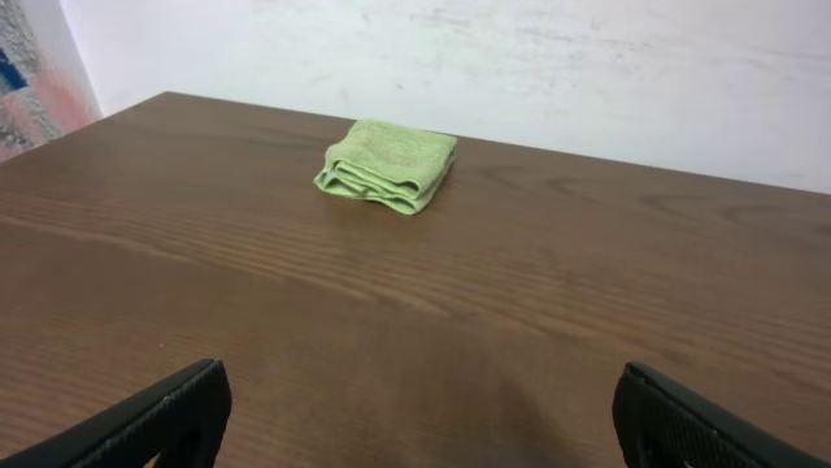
> How far must the jaws travel forward to reach the level of the green cloth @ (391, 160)?
approx. 38.0 cm
> Would you need to slide right to line up with the green cloth?
no
